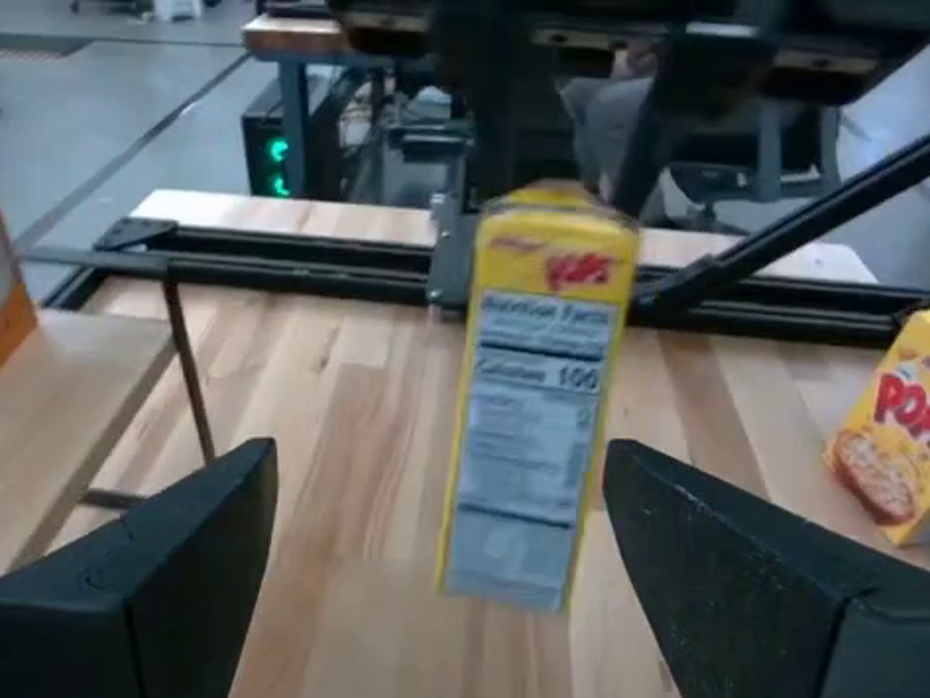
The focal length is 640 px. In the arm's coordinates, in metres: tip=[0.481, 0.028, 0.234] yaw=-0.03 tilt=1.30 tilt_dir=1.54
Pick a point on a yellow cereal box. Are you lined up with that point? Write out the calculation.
Yellow cereal box: pixel (555, 244)
Spot straight below the gripper: below the picture
Offset right in the picture ≈ 0.034 m
Offset up in the picture ≈ 0.077 m
Picture right, in the arm's axes = (cos(yaw), sin(yaw)) = (cos(-0.03), sin(-0.03)) = (1.000, -0.030)
Picture up, in the arm's axes = (-sin(yaw), cos(yaw)) = (0.030, 1.000)
Move = offset right × picture right + offset up × picture up = 0.034 × (1.000, -0.030) + 0.077 × (0.030, 1.000) = (0.036, 0.076) m
New position = tip + move = (0.481, 0.028) + (0.036, 0.076) = (0.517, 0.104) m
Length of the move = √(0.036² + 0.076²) = 0.084 m
Lined up (within 0.02 m)? 0.084 ≥ 0.02, so no
